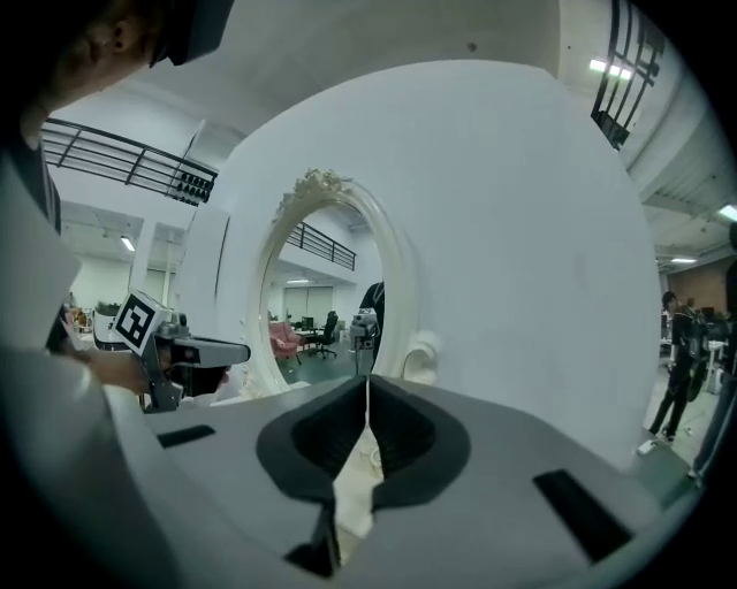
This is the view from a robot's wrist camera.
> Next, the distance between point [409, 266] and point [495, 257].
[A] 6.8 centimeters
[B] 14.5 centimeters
B
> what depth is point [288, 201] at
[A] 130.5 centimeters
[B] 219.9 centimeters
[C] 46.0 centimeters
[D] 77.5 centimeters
C
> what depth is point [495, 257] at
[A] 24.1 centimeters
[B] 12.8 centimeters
A
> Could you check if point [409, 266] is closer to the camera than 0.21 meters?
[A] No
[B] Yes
A
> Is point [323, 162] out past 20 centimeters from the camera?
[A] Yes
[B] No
A
